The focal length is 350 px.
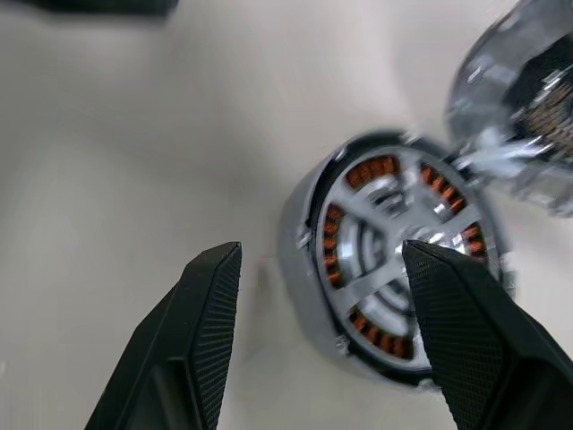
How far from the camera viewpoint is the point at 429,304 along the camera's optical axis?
86mm

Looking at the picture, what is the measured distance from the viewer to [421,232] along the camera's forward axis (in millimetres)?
127

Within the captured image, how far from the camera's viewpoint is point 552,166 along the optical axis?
12.5 centimetres

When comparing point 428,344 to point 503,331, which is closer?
point 503,331

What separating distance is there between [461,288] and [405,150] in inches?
2.87

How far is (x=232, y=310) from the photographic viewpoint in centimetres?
8.7

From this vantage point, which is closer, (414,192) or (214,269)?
(214,269)

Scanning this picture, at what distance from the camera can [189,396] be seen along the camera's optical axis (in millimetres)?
60

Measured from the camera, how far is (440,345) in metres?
0.08

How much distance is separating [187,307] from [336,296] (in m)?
0.06

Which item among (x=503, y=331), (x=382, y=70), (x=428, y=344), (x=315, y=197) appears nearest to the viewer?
(x=503, y=331)

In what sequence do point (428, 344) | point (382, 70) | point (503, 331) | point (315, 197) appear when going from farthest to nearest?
point (382, 70) > point (315, 197) > point (428, 344) > point (503, 331)

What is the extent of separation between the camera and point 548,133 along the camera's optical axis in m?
0.12

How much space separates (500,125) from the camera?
0.436 feet

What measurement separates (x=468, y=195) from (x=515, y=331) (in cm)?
8.5

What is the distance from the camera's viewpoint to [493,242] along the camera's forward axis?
0.13 meters

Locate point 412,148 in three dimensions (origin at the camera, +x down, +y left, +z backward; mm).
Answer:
(-25, -49, -133)

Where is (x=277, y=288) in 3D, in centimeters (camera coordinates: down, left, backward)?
(2.7, 0.1, -12.9)

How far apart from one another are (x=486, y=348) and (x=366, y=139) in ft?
0.28

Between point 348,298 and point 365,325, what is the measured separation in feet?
0.04

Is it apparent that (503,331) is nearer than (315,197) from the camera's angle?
Yes

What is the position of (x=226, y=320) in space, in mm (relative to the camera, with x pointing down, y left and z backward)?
(24, 12, -80)
